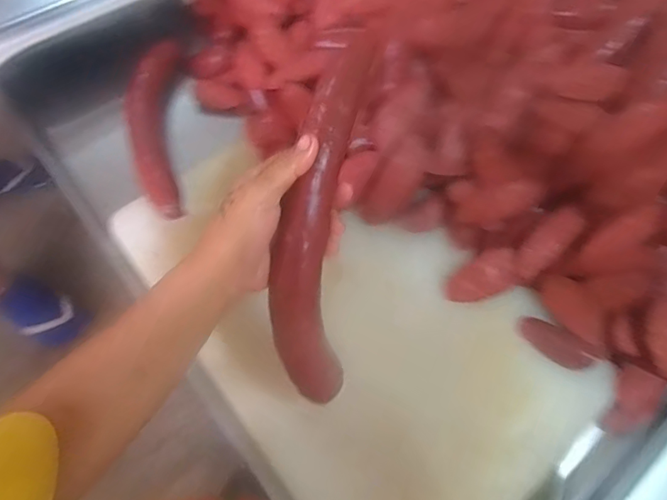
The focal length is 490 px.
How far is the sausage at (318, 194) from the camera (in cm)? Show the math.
Edges: (353, 35), (310, 402)
Physical size ≈ 27.3 cm
Apparent size = sqrt((353 - 310)^2 + (402 - 35)^2) = 370 px
Distance from the camera = focal length * physical size / apparent size = 490 * 27.3 / 370 = 36.2 cm
